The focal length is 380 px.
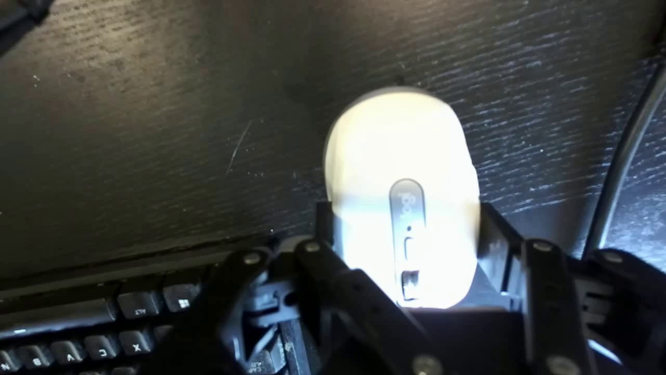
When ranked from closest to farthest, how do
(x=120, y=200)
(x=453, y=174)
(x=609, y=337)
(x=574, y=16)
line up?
(x=609, y=337) → (x=453, y=174) → (x=574, y=16) → (x=120, y=200)

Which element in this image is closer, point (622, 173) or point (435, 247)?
point (435, 247)

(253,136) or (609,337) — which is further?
(253,136)

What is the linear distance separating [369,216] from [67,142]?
0.572 ft

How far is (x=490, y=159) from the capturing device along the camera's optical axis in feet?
0.654

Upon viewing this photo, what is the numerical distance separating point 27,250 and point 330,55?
0.697 feet

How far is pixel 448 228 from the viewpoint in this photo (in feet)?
0.499

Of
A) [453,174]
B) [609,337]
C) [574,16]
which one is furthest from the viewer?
[574,16]

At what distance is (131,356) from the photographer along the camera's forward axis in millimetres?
196

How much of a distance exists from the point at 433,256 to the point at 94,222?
192mm

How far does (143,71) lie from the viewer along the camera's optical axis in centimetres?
19.8

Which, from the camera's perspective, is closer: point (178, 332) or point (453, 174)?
point (178, 332)

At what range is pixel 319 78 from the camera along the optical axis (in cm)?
19.3

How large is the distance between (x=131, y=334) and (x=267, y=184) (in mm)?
100

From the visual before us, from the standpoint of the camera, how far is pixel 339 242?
0.504 feet

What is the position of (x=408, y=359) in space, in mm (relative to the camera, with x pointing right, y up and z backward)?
(13, -32, -71)

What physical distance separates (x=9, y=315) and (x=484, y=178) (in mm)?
258

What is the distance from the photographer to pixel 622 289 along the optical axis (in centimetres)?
10.8

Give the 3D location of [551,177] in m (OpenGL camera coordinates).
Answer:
(0.113, 0.006, -0.200)

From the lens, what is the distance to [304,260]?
0.386 feet

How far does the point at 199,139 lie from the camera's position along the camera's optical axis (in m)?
0.205

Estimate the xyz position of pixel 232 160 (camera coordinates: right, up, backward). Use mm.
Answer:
(-56, 15, -207)
